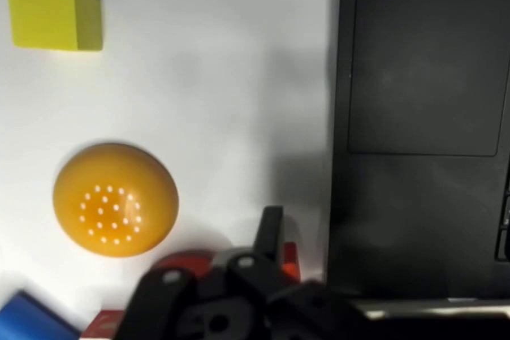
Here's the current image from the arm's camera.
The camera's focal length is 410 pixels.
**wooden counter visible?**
no

